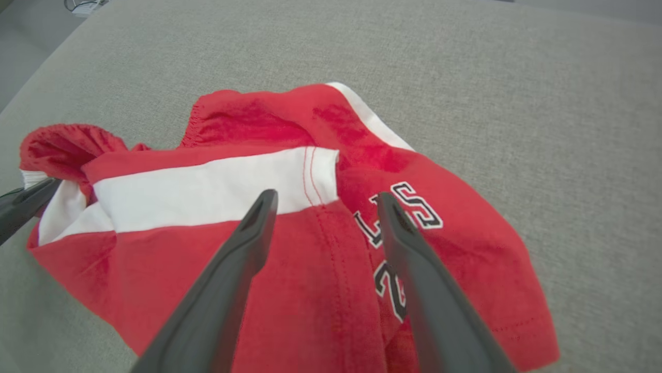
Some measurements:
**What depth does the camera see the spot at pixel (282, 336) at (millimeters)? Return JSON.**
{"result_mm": 103}

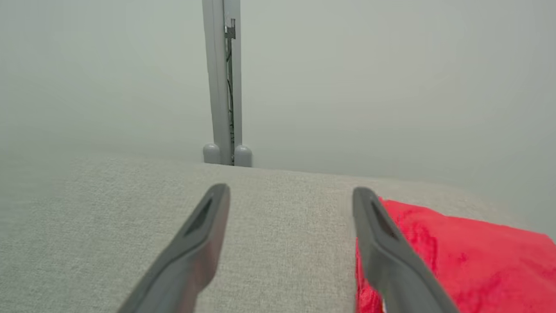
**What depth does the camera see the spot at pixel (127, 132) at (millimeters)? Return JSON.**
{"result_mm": 724}

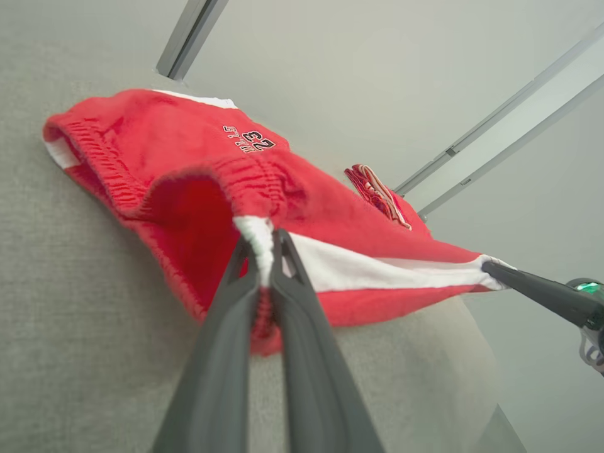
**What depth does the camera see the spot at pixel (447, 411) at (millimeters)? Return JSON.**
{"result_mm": 333}

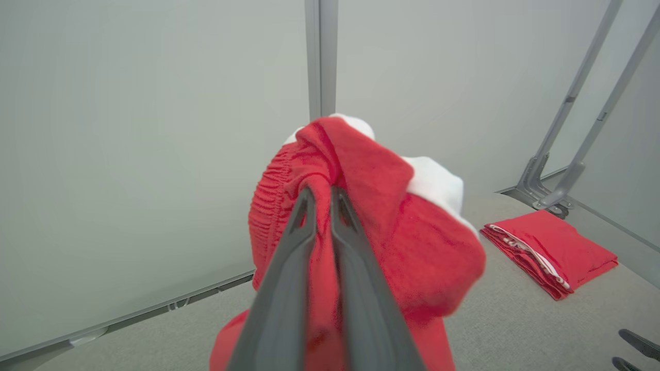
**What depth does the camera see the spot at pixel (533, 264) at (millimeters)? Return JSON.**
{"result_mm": 449}

